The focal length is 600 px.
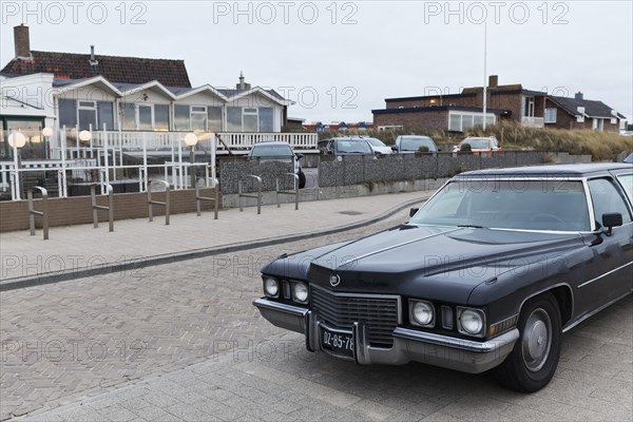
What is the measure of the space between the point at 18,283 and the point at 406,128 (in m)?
40.2

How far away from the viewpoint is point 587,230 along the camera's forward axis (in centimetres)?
516

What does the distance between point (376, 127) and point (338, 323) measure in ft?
167

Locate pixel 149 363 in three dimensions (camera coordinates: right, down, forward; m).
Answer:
(-1.43, 1.31, 5.15)

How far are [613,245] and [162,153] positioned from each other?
12.6 metres

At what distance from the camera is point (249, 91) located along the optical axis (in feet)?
109

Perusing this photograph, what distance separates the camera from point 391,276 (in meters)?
4.00

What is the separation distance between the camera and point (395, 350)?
395cm

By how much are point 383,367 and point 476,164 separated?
2124 centimetres

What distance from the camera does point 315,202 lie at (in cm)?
1809

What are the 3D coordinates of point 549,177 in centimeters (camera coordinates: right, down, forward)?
(216, -31, 557)

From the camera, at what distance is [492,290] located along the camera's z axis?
3.78m

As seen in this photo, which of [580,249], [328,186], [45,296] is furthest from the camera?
[328,186]

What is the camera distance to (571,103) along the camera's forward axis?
6316cm

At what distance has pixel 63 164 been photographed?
45.2 feet

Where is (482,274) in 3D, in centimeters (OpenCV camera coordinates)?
(111, 43, 402)

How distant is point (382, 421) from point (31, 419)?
2372mm

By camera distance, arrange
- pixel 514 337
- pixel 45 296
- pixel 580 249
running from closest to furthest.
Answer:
pixel 514 337, pixel 580 249, pixel 45 296

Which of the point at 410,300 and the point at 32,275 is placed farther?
the point at 32,275

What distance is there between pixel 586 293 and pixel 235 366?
292 centimetres

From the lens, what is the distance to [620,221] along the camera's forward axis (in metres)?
5.23

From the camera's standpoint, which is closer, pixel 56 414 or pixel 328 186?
pixel 56 414
